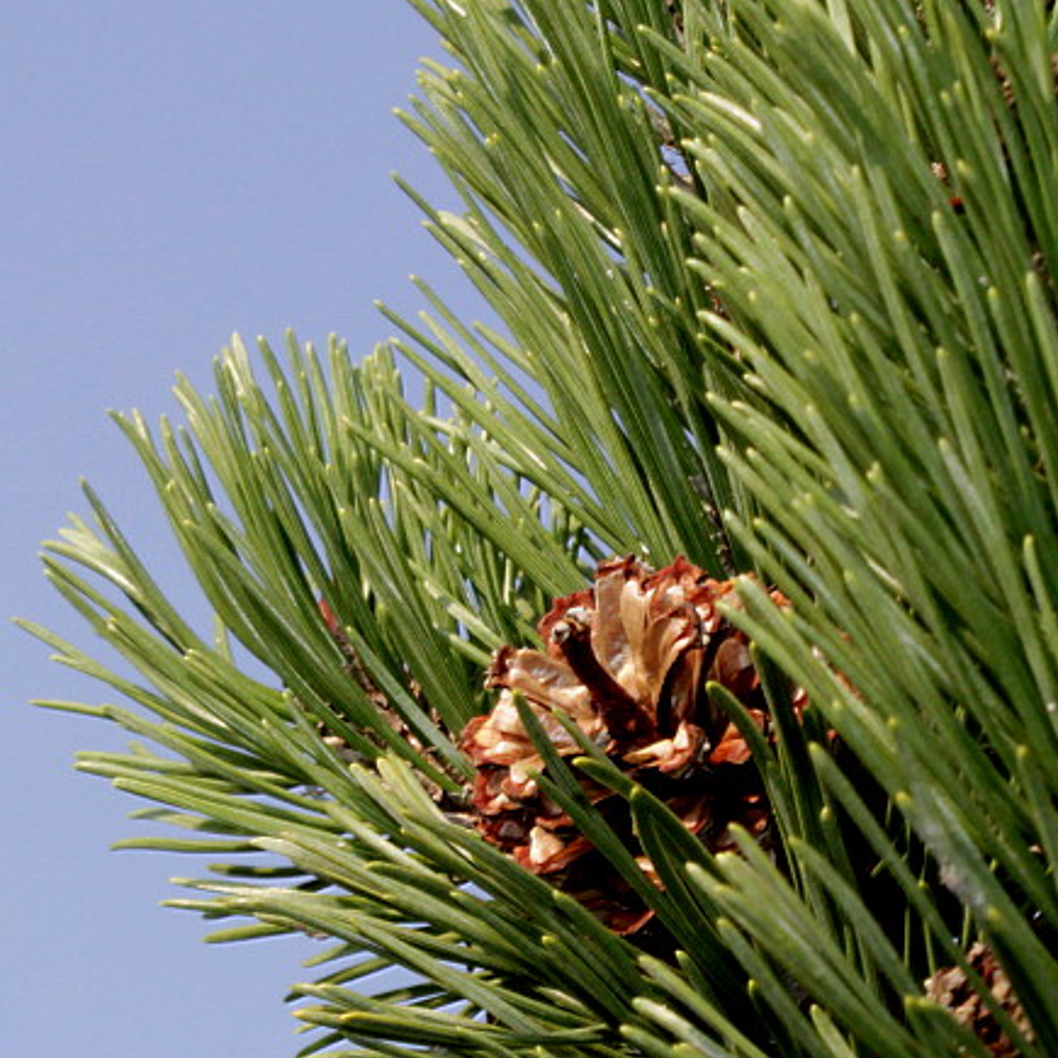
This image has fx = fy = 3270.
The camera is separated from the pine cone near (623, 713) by 44.1 cm.
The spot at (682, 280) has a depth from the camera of 46.9 cm.
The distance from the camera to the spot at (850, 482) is 37.7 cm.
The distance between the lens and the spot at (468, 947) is 44.0 cm.
